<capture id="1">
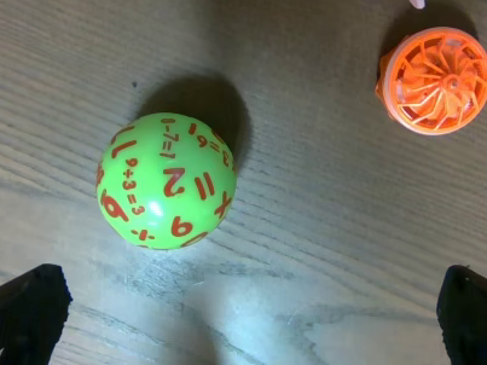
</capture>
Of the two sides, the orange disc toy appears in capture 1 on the right.
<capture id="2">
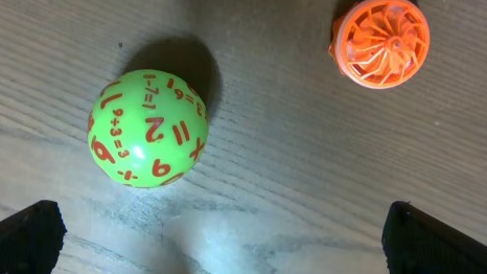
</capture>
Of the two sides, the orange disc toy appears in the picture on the right.
